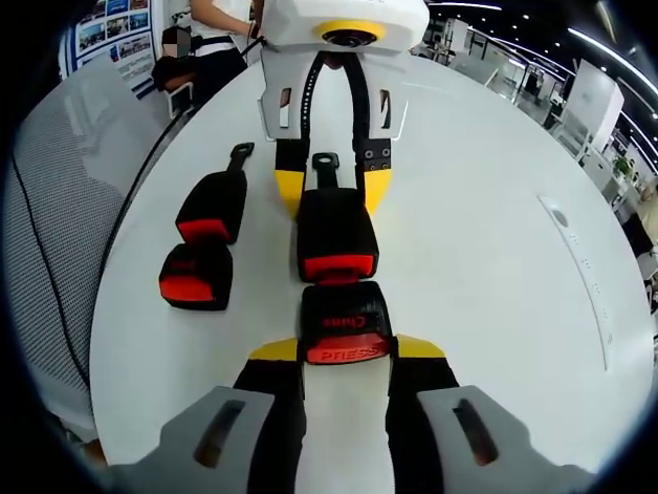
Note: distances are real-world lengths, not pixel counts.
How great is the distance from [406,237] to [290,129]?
0.127m

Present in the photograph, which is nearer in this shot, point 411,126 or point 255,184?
point 255,184

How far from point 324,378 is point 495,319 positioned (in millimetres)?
142

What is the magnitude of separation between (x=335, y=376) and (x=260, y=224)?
136mm

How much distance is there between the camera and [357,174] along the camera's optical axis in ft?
0.534

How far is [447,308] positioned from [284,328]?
120 millimetres

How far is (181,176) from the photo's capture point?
0.236 meters

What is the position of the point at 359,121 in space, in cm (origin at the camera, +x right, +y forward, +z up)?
(2.1, 13.7, 8.8)

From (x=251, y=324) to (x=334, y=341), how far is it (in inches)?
2.41

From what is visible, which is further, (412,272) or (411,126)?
(411,126)

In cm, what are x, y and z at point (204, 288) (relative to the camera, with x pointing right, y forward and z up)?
(-8.0, 12.6, -2.7)

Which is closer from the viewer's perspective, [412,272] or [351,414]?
[351,414]

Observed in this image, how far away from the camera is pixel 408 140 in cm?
28.5

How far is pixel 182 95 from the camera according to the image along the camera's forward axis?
4.163 ft

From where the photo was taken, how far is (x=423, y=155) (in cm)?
26.3

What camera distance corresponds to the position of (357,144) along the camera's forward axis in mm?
146

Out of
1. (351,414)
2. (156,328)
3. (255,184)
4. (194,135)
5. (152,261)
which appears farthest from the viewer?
(194,135)

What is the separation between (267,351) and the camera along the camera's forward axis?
3.63 inches

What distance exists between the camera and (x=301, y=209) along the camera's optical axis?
0.166 meters

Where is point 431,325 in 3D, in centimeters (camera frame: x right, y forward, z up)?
(7.2, 14.0, -5.6)

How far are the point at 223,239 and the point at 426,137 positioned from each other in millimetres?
318

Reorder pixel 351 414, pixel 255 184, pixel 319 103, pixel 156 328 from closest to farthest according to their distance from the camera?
pixel 351 414, pixel 156 328, pixel 255 184, pixel 319 103

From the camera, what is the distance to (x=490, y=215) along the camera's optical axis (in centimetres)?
20.6
